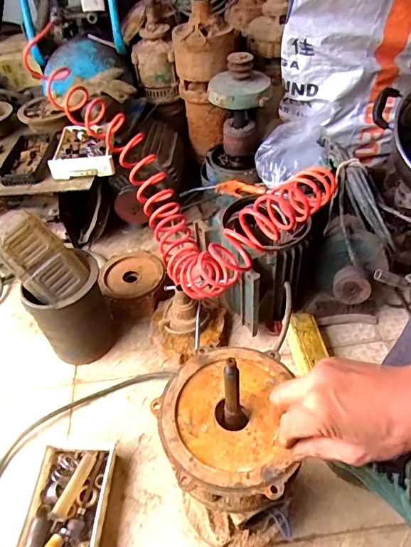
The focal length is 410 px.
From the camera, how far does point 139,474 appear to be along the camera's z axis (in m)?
0.645

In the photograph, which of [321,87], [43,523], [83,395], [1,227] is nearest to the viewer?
[43,523]

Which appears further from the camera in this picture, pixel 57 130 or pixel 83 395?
pixel 57 130

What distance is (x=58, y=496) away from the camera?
618mm

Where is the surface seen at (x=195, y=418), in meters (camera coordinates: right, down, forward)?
(-0.010, 0.143, 0.401)

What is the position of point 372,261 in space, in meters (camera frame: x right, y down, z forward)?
(0.317, -0.024, 0.776)

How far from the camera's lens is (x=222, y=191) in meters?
0.910

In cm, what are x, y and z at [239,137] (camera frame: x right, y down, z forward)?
(8.2, -33.1, 99.1)

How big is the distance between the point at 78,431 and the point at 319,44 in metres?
0.907

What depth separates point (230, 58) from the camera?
883mm

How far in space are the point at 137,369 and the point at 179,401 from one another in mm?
384

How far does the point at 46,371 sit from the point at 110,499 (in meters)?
0.275

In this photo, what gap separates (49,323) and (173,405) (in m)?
0.389

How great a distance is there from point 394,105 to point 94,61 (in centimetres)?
77.1

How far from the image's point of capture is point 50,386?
757 millimetres

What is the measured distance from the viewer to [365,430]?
298mm

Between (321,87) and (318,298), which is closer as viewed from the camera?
(318,298)

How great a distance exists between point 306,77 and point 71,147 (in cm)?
56.0

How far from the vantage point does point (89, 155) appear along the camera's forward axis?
864mm

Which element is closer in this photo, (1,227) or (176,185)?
(1,227)

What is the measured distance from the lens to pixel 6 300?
913 mm

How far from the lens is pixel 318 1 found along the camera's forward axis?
2.645ft

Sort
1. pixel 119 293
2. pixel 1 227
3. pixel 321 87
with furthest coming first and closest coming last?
1. pixel 321 87
2. pixel 119 293
3. pixel 1 227
